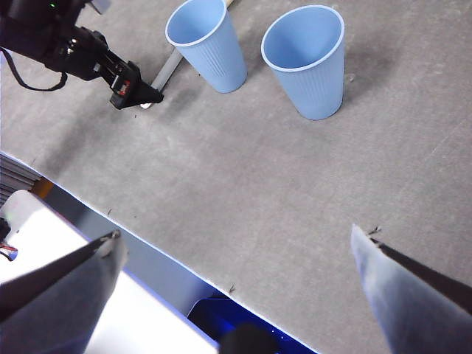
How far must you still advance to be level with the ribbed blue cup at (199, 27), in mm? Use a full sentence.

Projected onto the approach axis, the distance from the fingertips to the ribbed blue cup at (199, 27) comes to 369 millimetres.

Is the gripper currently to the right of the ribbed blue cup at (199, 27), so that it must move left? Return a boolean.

True

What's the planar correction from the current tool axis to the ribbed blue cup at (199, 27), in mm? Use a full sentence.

It's 55 millimetres left and 96 millimetres up in the gripper's frame.

